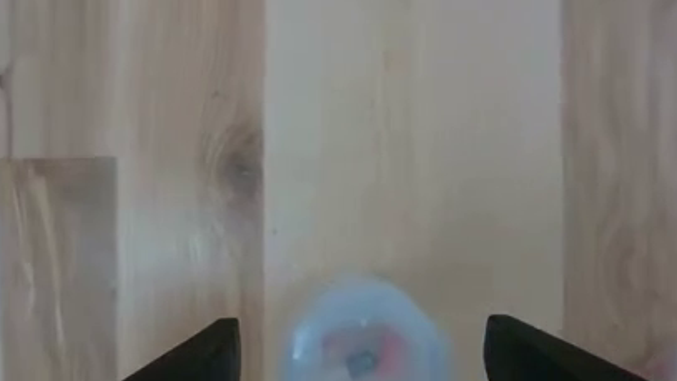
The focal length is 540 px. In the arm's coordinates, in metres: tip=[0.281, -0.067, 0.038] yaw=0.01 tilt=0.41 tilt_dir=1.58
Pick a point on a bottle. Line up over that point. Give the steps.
Bottle: pixel (365, 365)
Spot straight below the gripper: (348, 324)
Offset right in the image: about 0.005 m
Offset up in the image: about -0.012 m
Image right, in the arm's axes = (cos(yaw), sin(yaw)) = (cos(0.01), sin(0.01)) = (1.000, 0.010)
Image up, in the arm's axes = (-sin(yaw), cos(yaw)) = (-0.010, 1.000)
Move = offset right * image right + offset up * image up = 0.005 * (1.000, 0.010) + (-0.012) * (-0.010, 1.000) = (0.005, -0.012) m
Target = tip + move = (0.281, -0.067) + (0.005, -0.012) = (0.286, -0.079) m
Distance to move = sqrt(0.005^2 + (-0.012)^2) = 0.013 m
Lined up already (within 0.02 m)? 0.013 < 0.02, so yes
